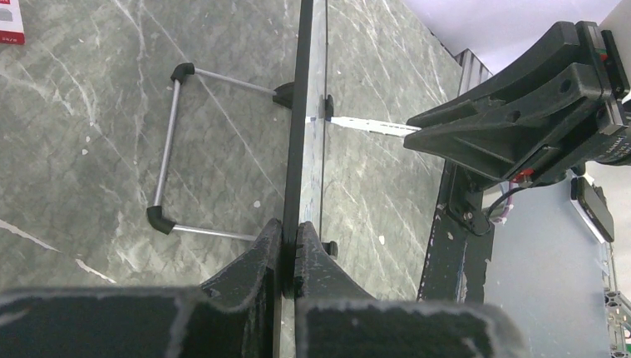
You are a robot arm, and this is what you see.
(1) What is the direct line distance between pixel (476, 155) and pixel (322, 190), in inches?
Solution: Around 6.5 inches
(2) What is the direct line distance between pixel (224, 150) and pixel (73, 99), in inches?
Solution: Around 4.9 inches
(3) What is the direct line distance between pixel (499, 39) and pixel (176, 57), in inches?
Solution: Around 23.8 inches
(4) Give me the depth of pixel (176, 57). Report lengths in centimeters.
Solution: Around 33.3 centimeters
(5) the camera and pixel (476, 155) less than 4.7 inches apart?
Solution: Nope
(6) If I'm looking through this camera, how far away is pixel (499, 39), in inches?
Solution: Around 26.8 inches
